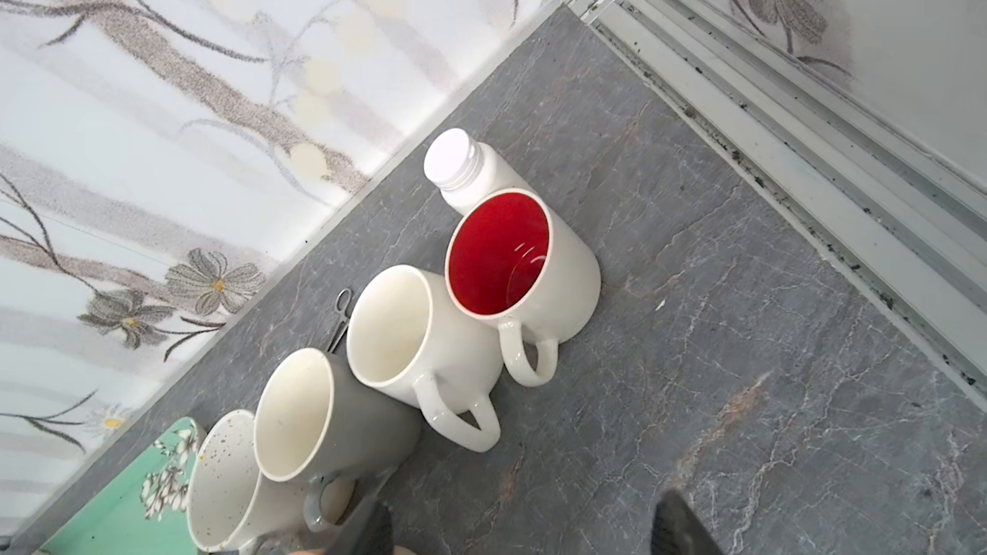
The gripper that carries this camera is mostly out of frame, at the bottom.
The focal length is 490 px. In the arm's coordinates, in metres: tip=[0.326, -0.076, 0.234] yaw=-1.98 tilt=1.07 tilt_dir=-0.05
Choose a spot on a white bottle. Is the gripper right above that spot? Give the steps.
White bottle: at (459, 169)
Where the gripper would land: (742, 527)
Offset right in the picture ≈ -0.113 m
Offset up in the picture ≈ 0.198 m
Picture right, in the arm's axes = (cos(yaw), sin(yaw)) = (cos(-1.98), sin(-1.98)) = (-0.398, -0.917)
Picture up, in the arm's axes = (-sin(yaw), cos(yaw)) = (0.917, -0.398)
Move = offset right × picture right + offset up × picture up = -0.113 × (-0.398, -0.917) + 0.198 × (0.917, -0.398) = (0.227, 0.025) m
New position = tip + move = (0.326, -0.076) + (0.227, 0.025) = (0.553, -0.051) m
Distance to move = √(0.227² + 0.025²) = 0.228 m
Lined up (within 0.02 m)? 0.228 ≥ 0.02, so no
